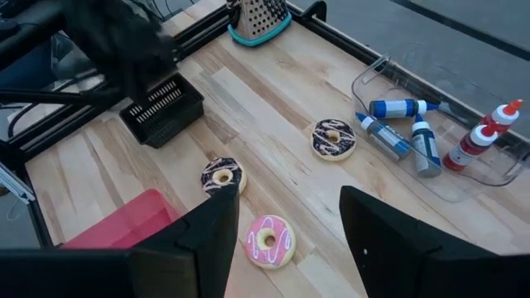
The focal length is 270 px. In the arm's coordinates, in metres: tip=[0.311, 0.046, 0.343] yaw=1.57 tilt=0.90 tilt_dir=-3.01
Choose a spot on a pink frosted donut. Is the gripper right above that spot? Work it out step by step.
Pink frosted donut: pixel (269, 257)
Going straight down, the gripper lands at: (310, 278)
Offset right in the image ≈ -0.059 m
Offset up in the image ≈ 0.028 m
Image right, in the arm's axes = (cos(yaw), sin(yaw)) = (cos(1.57), sin(1.57)) = (0.001, 1.000)
Image up, in the arm's axes = (-sin(yaw), cos(yaw)) = (-1.000, 0.001)
Move = offset right * image right + offset up * image up = -0.059 * (0.001, 1.000) + 0.028 * (-1.000, 0.001) = (-0.028, -0.059) m
New position = tip + move = (0.311, 0.046) + (-0.028, -0.059) = (0.283, -0.013) m
Length of the move = sqrt((-0.028)^2 + (-0.059)^2) = 0.065 m
Lined up (within 0.02 m)? 0.065 >= 0.02, so no
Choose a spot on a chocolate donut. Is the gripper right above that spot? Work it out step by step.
Chocolate donut: pixel (334, 141)
Going straight down, the gripper lands at: (310, 278)
Offset right in the image ≈ 0.062 m
Offset up in the image ≈ 0.222 m
Image right, in the arm's axes = (cos(yaw), sin(yaw)) = (cos(1.57), sin(1.57)) = (0.001, 1.000)
Image up, in the arm's axes = (-sin(yaw), cos(yaw)) = (-1.000, 0.001)
Move = offset right * image right + offset up * image up = 0.062 * (0.001, 1.000) + 0.222 * (-1.000, 0.001) = (-0.222, 0.062) m
New position = tip + move = (0.311, 0.046) + (-0.222, 0.062) = (0.089, 0.108) m
Length of the move = sqrt((-0.222)^2 + 0.062^2) = 0.230 m
Lined up (within 0.02 m)? 0.230 >= 0.02, so no
